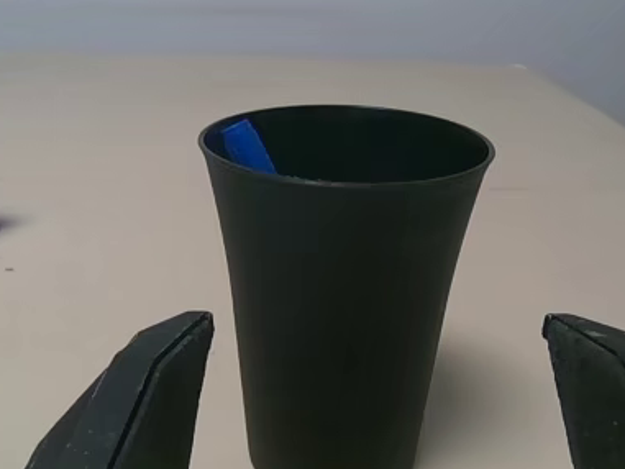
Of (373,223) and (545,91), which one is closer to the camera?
(373,223)

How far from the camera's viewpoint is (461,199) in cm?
17.4

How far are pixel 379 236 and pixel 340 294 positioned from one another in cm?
2.0

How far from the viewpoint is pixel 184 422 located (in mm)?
106

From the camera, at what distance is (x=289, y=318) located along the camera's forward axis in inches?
7.08

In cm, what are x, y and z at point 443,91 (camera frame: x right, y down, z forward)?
(17.4, -19.0, 87.8)

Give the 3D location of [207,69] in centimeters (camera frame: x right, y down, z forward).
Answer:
(-15.6, -24.4, 98.0)

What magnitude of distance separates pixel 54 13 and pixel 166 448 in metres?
1.354

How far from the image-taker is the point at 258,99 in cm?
78.8

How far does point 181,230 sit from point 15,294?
11.4 cm

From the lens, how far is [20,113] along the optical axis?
2.290ft

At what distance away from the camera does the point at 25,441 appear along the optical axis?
0.235 meters

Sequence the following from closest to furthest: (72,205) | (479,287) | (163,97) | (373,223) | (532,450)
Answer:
(373,223) → (532,450) → (479,287) → (72,205) → (163,97)

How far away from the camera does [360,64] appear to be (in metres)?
1.049

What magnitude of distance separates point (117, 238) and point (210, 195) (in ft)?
0.300

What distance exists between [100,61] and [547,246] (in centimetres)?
82.4

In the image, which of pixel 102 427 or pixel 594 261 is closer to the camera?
pixel 102 427

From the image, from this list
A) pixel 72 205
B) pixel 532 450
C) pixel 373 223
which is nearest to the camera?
pixel 373 223

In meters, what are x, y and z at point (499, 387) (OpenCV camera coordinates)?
(0.079, 0.065, 0.272)

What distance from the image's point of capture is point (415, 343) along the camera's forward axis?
0.644 feet

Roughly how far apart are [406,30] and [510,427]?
4.108 feet

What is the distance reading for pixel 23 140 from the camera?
60.3 cm

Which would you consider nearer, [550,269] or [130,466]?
[130,466]
